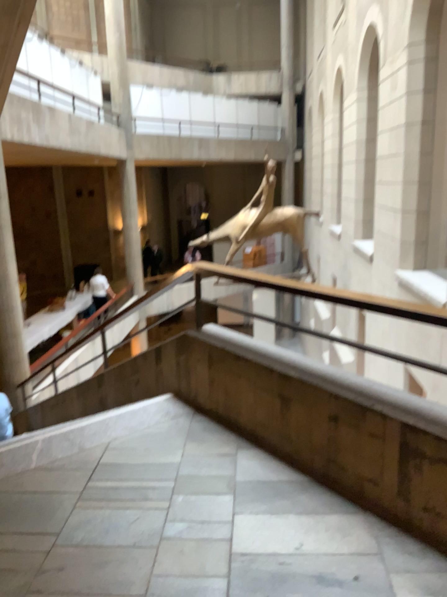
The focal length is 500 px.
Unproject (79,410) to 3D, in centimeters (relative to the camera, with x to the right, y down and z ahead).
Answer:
(-92, 76, 321)

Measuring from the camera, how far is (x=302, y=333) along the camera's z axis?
2.66m

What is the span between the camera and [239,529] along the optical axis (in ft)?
6.88

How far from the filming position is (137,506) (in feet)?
7.43

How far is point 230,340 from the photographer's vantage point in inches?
119

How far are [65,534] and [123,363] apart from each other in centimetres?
232

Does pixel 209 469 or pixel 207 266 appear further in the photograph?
pixel 207 266

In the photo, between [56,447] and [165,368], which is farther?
[165,368]

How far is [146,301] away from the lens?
13.0 ft

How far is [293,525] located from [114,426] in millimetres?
1310

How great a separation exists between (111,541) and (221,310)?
1.56 m

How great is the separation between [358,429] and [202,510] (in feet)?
2.60

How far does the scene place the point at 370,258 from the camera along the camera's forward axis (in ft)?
7.36

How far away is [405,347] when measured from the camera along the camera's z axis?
216cm

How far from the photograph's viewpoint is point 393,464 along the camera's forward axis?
215 cm

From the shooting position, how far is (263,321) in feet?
9.69

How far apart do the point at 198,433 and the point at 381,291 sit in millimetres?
1381

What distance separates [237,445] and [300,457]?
363mm

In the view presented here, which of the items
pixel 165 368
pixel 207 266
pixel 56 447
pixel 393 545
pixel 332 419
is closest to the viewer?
pixel 393 545

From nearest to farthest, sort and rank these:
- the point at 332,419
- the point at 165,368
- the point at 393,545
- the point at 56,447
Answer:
the point at 393,545
the point at 332,419
the point at 56,447
the point at 165,368

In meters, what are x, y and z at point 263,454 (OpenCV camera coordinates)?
(0.21, 0.86, 2.64)

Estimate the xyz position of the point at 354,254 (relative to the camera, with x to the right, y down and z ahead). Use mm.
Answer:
(615, -176, 2342)

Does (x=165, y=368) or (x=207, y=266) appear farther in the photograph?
(x=165, y=368)
